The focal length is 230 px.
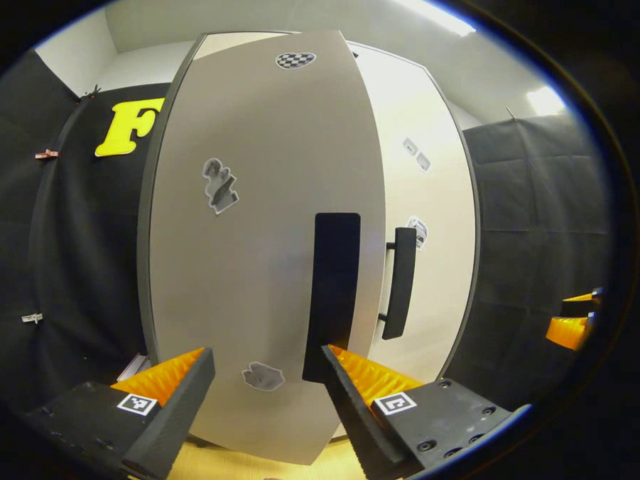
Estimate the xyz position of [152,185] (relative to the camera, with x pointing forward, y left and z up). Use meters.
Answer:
(0.204, 0.190, 0.075)

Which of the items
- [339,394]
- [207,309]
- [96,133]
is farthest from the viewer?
[96,133]

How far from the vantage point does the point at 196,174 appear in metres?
0.20

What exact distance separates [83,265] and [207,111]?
2.514 ft

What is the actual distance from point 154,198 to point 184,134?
94 millimetres

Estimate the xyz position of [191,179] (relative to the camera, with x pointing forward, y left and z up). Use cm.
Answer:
(19.7, 12.7, 7.3)

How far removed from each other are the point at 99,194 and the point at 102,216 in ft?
0.32

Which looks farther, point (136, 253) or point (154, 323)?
point (136, 253)

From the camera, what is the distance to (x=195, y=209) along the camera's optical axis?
19.4cm

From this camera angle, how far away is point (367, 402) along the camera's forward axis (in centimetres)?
7.5

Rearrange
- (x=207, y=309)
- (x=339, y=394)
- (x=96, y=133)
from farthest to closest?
(x=96, y=133), (x=207, y=309), (x=339, y=394)

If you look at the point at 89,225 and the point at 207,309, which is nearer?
the point at 207,309

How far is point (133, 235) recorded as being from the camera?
562 millimetres

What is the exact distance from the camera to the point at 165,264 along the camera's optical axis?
19.9cm

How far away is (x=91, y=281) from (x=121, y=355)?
1.140 feet

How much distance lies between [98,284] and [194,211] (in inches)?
27.95

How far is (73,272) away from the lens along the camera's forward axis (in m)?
0.42

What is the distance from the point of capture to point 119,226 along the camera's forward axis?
53.4 cm

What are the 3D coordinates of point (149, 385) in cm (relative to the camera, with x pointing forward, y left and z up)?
(6.5, 7.7, -8.3)

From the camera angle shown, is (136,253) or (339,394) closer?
(339,394)

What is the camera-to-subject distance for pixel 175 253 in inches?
7.75

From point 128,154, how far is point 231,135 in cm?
71.3

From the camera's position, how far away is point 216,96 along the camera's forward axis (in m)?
0.20
